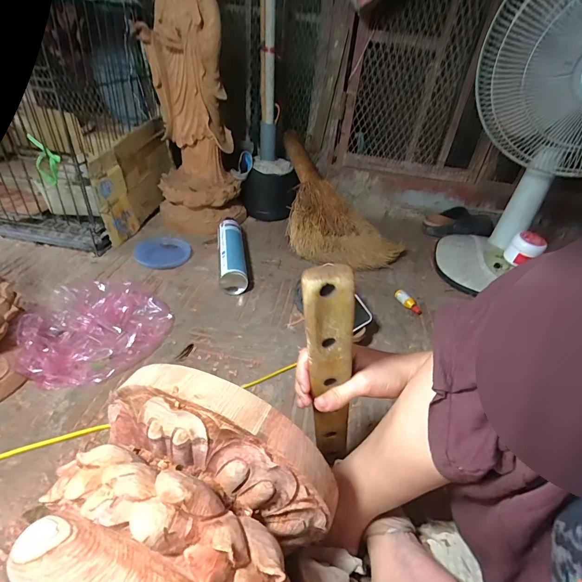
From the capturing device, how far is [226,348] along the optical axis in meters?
0.685

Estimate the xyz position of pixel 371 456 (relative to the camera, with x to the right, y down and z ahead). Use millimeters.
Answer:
(84, 174, 368)

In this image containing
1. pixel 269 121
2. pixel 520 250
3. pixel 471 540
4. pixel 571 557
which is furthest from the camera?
pixel 269 121

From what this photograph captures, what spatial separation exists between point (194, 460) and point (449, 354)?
8.96 inches

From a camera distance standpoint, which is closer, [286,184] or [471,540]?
[471,540]

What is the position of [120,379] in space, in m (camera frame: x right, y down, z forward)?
(-0.296, 0.154, 0.612)

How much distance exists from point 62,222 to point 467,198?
3.892 feet

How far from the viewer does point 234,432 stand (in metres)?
0.286

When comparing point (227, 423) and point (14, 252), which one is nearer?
point (227, 423)

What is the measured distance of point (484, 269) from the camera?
0.893 meters

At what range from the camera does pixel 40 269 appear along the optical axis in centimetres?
84.5

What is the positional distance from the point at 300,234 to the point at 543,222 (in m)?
0.862

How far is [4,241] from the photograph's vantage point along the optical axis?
921 mm

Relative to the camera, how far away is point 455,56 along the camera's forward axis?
967 mm

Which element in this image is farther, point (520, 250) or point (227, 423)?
point (520, 250)

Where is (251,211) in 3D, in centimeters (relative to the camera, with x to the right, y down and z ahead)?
(-12.6, -25.4, 112.1)

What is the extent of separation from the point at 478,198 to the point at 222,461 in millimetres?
1181

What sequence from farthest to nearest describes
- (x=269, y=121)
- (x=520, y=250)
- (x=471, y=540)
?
(x=269, y=121), (x=520, y=250), (x=471, y=540)

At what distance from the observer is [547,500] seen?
0.821ft

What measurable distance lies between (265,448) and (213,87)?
2.896ft

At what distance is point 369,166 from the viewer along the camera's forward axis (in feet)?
3.708

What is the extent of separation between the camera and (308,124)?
1105 mm

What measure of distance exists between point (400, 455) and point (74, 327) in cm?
61.0
